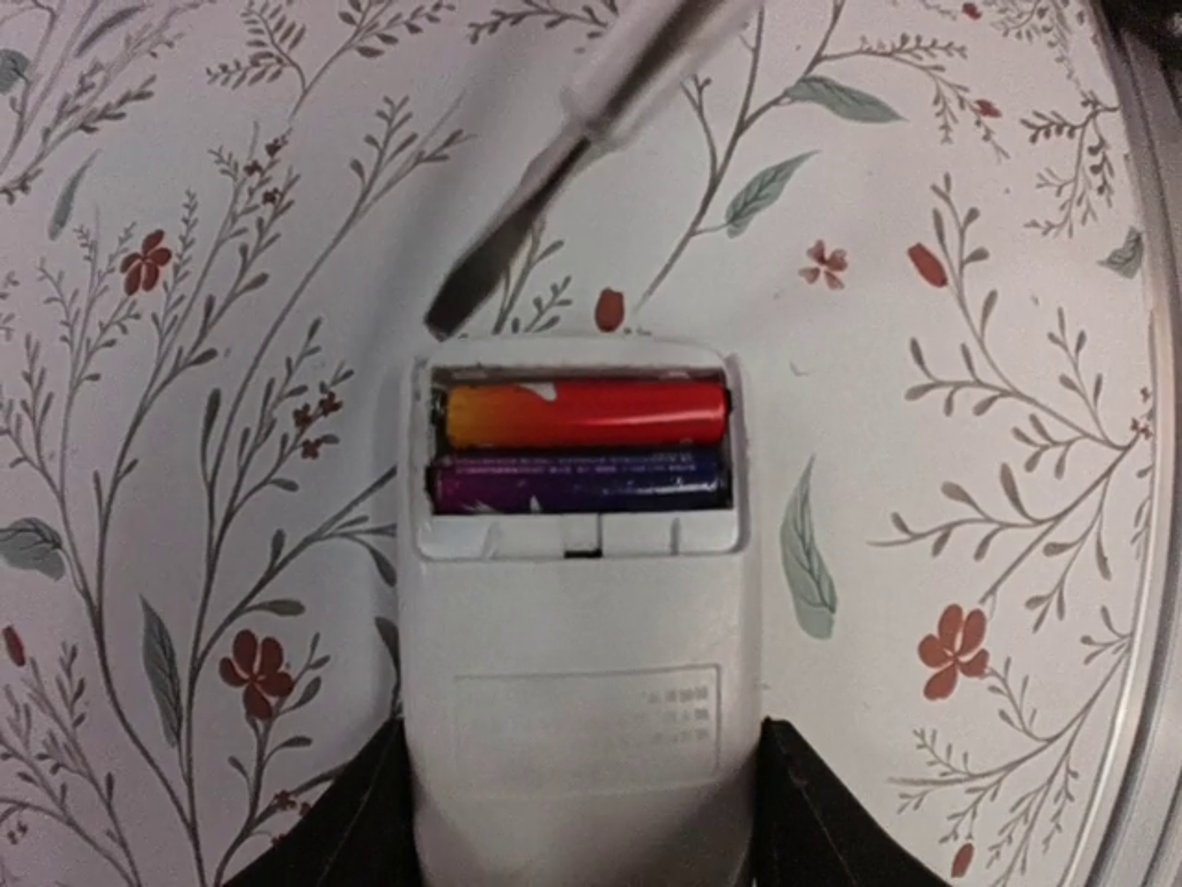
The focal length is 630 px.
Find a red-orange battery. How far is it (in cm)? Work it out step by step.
Pixel: (573, 414)
Edge pixels: (444, 413), (726, 413)
Size in pixels = 726 - 444 = 282 px
Actual size: about 4.2 cm
Distance from the camera = focal length * actual size / size in pixels = 630 * 4.2 / 282 = 9.4 cm
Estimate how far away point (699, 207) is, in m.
0.117
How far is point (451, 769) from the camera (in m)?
0.080
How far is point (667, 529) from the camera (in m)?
0.091
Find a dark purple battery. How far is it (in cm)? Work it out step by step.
Pixel: (662, 479)
Edge pixels: (429, 486), (726, 479)
Size in pixels = sqrt((726 - 429)^2 + (486 - 479)^2) = 297 px
Actual size: about 4.4 cm
Distance from the camera = focal length * actual size / size in pixels = 630 * 4.4 / 297 = 9.3 cm
